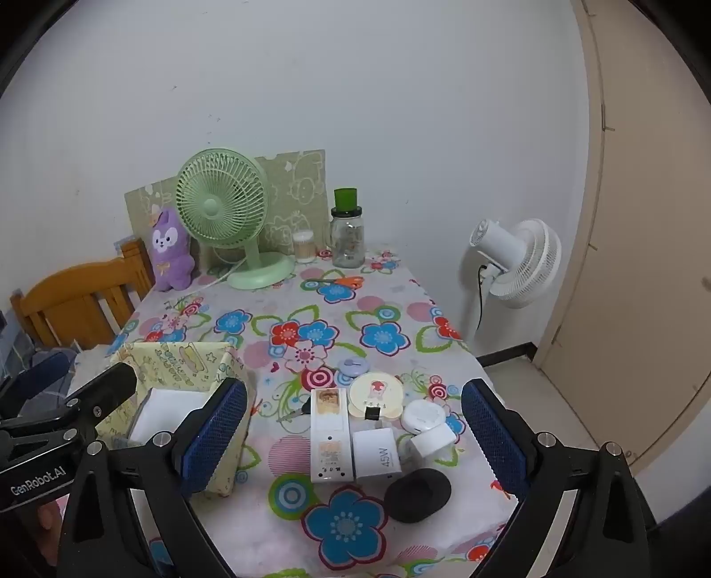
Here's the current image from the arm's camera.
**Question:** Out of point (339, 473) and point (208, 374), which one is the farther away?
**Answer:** point (208, 374)

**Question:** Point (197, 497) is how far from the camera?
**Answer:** 218 mm

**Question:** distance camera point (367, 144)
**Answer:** 641 mm

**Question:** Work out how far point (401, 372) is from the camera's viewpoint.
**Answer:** 382 mm

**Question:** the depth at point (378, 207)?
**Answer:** 748 mm

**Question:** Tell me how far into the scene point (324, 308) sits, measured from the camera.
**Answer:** 528 mm

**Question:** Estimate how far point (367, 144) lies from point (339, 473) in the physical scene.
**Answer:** 723 mm

